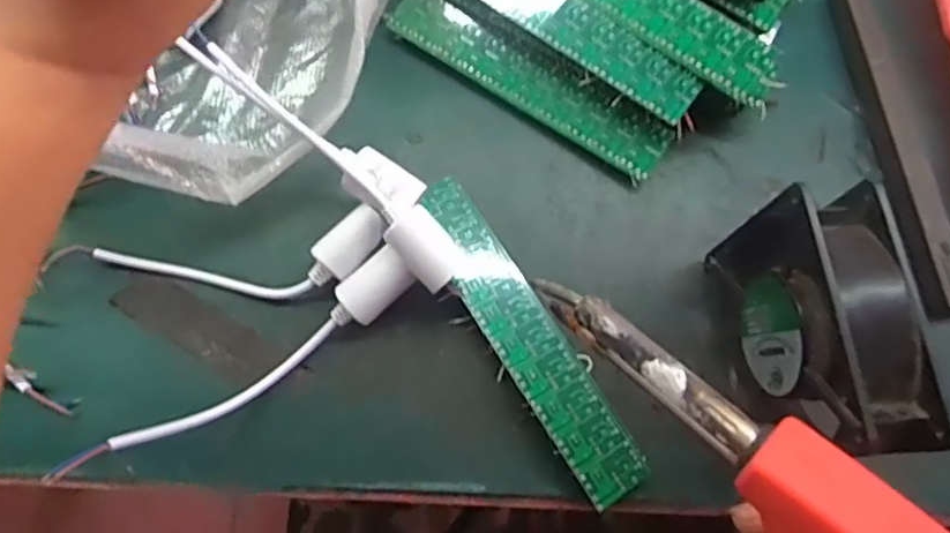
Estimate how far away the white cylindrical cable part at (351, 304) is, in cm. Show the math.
Endpoints: (55, 480), (395, 252)
Physical span ≈ 21.4 cm
Span in the image = √((395 - 55)² + (480 - 252)²) = 409 px
Focal length ≈ 670 px
Depth = focal length · physical span / span in the image = 670 · 21.4 / 409 = 35.1 cm
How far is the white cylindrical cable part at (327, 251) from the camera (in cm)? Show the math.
Endpoints: (98, 260), (378, 215)
Physical span ≈ 16.6 cm
Span in the image = √((378 - 98)² + (260 - 215)²) = 284 px
Depth = focal length · physical span / span in the image = 670 · 16.6 / 284 = 39.2 cm
